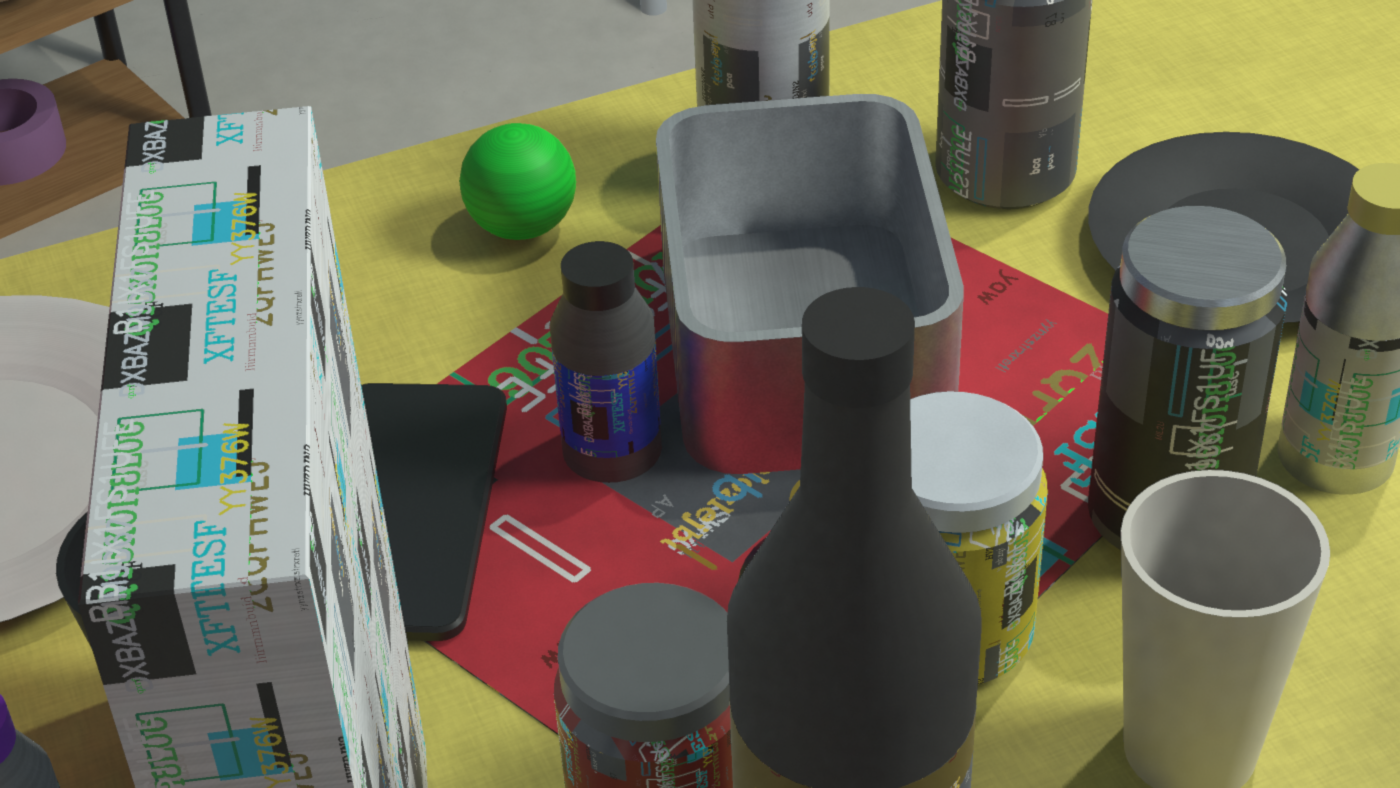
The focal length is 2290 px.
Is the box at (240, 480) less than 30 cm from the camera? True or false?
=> false
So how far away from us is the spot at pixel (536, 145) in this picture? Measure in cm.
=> 109.6 cm.
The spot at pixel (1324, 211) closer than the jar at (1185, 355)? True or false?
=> false
